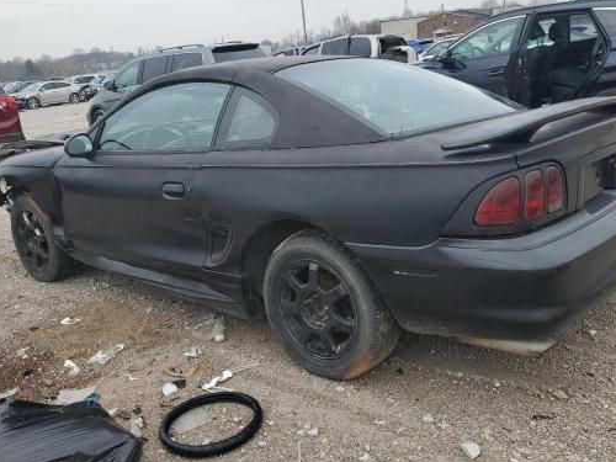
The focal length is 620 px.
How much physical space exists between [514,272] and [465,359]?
0.95 meters

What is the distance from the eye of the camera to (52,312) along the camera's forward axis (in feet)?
13.7

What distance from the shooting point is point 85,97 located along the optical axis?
3554 cm

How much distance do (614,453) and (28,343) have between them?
3.19 m

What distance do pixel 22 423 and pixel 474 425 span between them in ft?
5.83

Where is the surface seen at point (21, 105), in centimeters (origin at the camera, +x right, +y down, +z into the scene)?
(-1570, -689, 3381)

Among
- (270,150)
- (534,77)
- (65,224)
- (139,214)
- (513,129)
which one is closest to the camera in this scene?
(513,129)

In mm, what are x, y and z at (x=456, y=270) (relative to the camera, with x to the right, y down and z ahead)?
(562, 149, 2330)

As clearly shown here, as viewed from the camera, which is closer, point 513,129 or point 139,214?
point 513,129

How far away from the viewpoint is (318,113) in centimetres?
281

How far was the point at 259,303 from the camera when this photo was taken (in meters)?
3.24

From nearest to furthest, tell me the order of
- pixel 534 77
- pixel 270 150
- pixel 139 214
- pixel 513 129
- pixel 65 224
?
pixel 513 129, pixel 270 150, pixel 139 214, pixel 65 224, pixel 534 77

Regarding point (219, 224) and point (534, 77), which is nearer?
point (219, 224)

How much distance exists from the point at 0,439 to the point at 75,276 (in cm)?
269

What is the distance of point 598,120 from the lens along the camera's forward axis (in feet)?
8.93

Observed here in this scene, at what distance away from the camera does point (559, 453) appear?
2327 mm

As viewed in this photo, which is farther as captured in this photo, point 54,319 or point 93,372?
point 54,319

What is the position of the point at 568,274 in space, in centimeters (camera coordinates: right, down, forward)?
(97, 16, 229)

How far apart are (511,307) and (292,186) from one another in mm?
1069

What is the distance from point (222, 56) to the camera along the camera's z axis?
415 inches

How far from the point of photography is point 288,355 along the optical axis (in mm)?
3136

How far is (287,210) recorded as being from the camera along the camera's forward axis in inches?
109

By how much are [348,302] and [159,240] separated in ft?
4.12
